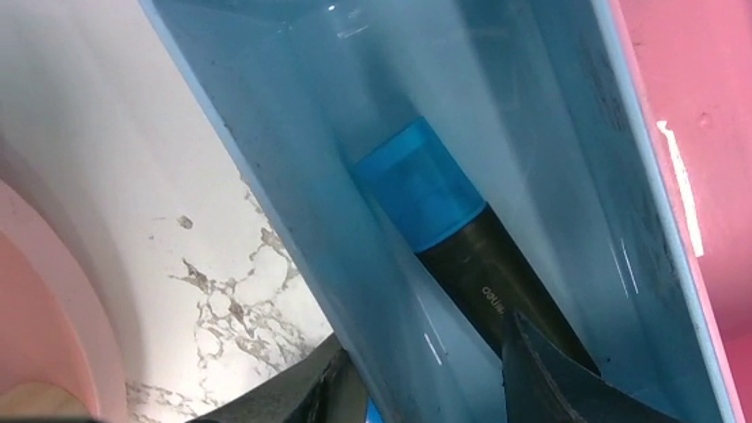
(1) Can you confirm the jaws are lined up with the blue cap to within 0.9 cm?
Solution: nope
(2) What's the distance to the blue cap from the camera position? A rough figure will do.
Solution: That's 15 cm.
